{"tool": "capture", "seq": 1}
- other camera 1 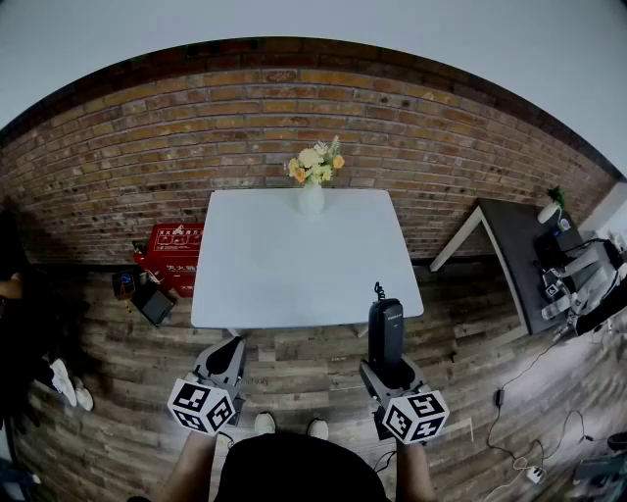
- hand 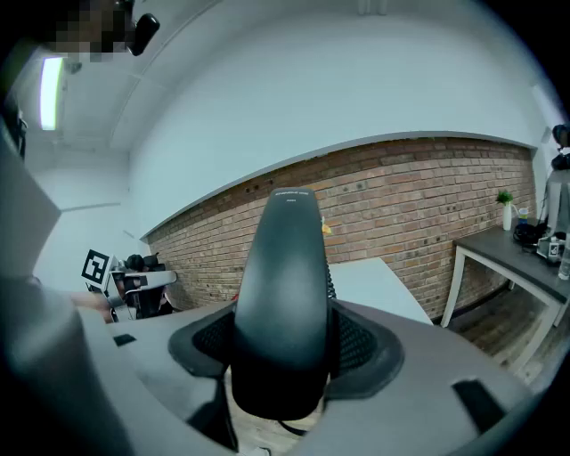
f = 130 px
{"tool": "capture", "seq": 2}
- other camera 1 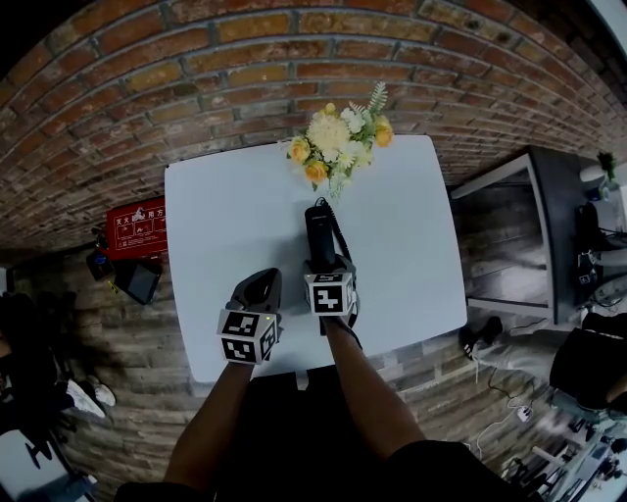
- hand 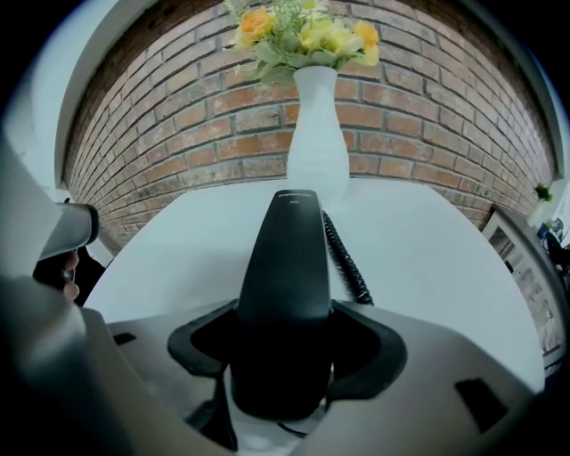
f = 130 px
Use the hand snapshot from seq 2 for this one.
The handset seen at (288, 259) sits 10.2 cm from the camera.
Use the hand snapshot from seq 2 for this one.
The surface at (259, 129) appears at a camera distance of 26.9 cm.
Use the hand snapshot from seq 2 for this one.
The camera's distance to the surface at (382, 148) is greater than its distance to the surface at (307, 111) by 11.9 cm.
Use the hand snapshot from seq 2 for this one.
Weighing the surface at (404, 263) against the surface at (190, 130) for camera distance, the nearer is the surface at (404, 263).
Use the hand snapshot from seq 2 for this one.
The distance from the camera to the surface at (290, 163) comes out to 19.6 cm.
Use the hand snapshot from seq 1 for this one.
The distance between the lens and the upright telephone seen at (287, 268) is 9.0 cm.
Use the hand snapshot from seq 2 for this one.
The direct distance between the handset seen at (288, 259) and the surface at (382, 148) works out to 36.1 cm.
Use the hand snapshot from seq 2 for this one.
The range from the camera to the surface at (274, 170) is 33.2 cm.
